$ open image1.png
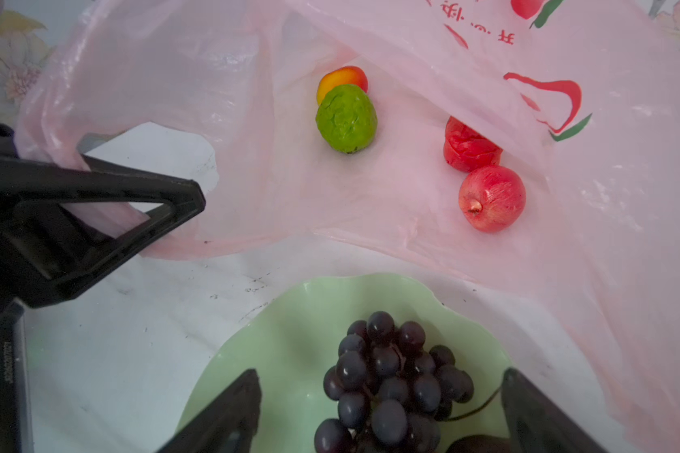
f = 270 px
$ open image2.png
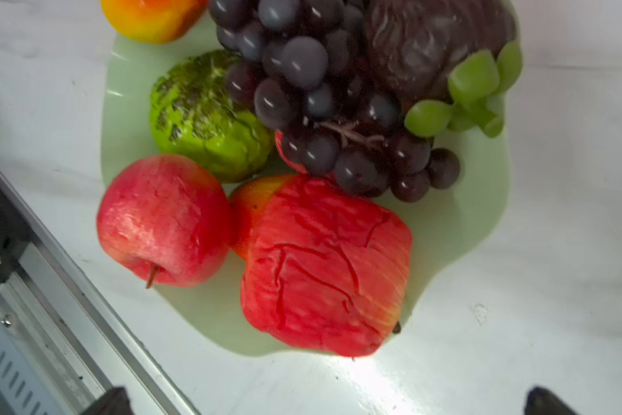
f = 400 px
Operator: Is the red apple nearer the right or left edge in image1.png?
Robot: Right
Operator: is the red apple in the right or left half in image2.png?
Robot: Left
